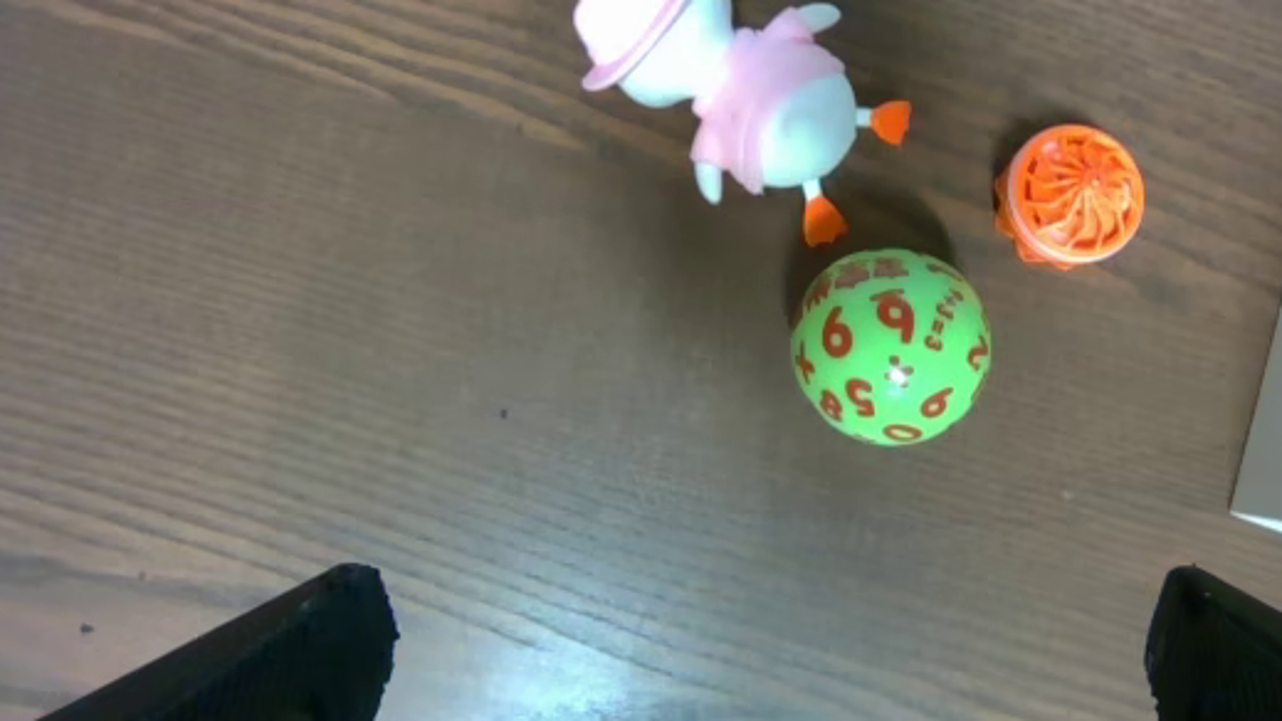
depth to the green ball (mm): 243
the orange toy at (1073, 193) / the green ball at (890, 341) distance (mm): 107
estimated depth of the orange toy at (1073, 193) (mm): 295
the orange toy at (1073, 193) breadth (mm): 53
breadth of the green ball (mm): 63
